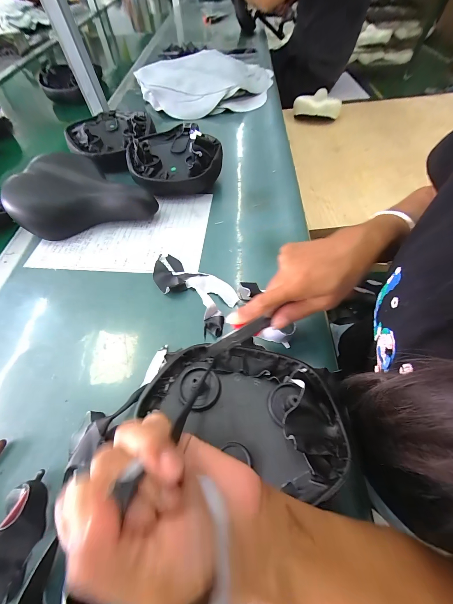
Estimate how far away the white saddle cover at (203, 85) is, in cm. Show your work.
Opposite edges: (141, 93), (272, 72)
Physical size ~ 40.0 cm
Size in the image = sqrt((272 - 141)**2 + (93 - 72)**2) = 133 px
Focal length ~ 240 px
Depth = focal length * physical size / size in the image = 240 * 40.0 / 133 = 72.2 cm
